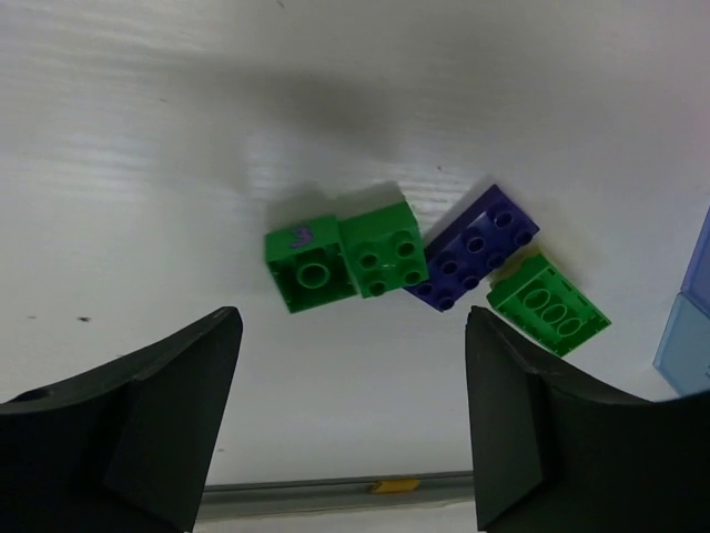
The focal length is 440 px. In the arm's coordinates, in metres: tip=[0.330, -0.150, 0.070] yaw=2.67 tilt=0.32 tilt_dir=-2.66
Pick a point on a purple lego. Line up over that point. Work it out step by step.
Purple lego: pixel (472, 247)
Going straight down, the gripper lands at: (323, 259)
Gap right in the picture ≈ 0.069 m
Gap up in the picture ≈ -0.006 m (measured in the arm's xy plane; from this camera angle, the point appears above the landing spot)
Picture right, in the arm's axes = (cos(yaw), sin(yaw)) = (cos(2.67), sin(2.67)) = (-0.891, 0.454)
Picture up, in the arm's axes = (-sin(yaw), cos(yaw)) = (-0.454, -0.891)
Move = gap right × picture right + gap up × picture up = 0.069 × (-0.891, 0.454) + (-0.006) × (-0.454, -0.891) = (-0.059, 0.037) m
Target = tip + move = (0.330, -0.150) + (-0.059, 0.037) = (0.271, -0.113) m
Distance to move = √((-0.059)² + 0.037²) = 0.070 m
Lined up to begin with (within 0.02 m)? 0.070 ≥ 0.02, so no
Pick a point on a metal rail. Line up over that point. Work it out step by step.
Metal rail: pixel (333, 494)
Going straight down, the gripper lands at: (323, 259)
Gap right in the picture ≈ 0.002 m
Gap up in the picture ≈ -0.253 m
Picture right, in the arm's axes = (cos(yaw), sin(yaw)) = (cos(2.67), sin(2.67)) = (-0.891, 0.454)
Picture up, in the arm's axes = (-sin(yaw), cos(yaw)) = (-0.454, -0.891)
Move = gap right × picture right + gap up × picture up = 0.002 × (-0.891, 0.454) + (-0.253) × (-0.454, -0.891) = (0.113, 0.226) m
Target = tip + move = (0.330, -0.150) + (0.113, 0.226) = (0.443, 0.076) m
Distance to move = √(0.113² + 0.226²) = 0.253 m
Lined up to begin with (within 0.02 m)? 0.253 ≥ 0.02, so no
